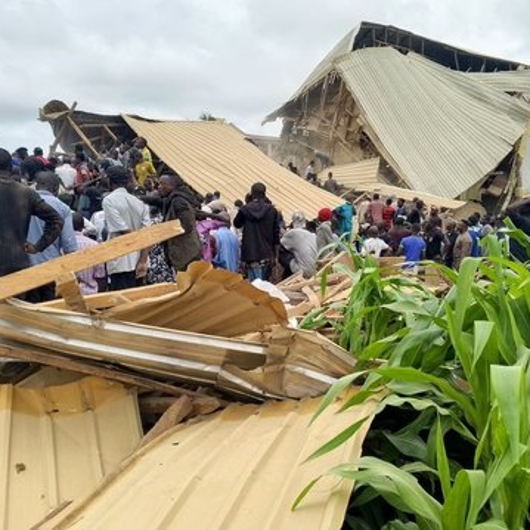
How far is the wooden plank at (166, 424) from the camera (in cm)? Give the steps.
Opposite edges: (141, 447), (190, 397)
Real span ≈ 23.4 cm
Span in pixels = sqrt((190 - 141)^2 + (447 - 397)^2) = 70 px
Focal length ≈ 630 px
Distance from the camera = focal length * real span / span in pixels = 630 * 23.4 / 70 = 210.6 cm
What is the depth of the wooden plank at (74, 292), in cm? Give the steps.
Opposite edges: (63, 275), (78, 311)
Real span ≈ 13.3 cm
Span in pixels = sqrt((78 - 63)^2 + (311 - 275)^2) = 39 px
Distance from the camera = focal length * real span / span in pixels = 630 * 13.3 / 39 = 214.8 cm
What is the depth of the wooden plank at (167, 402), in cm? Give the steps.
Opposite edges: (139, 405), (224, 406)
Real span ≈ 30.3 cm
Span in pixels = sqrt((224 - 139)^2 + (406 - 405)^2) = 85 px
Distance from the camera = focal length * real span / span in pixels = 630 * 30.3 / 85 = 224.6 cm
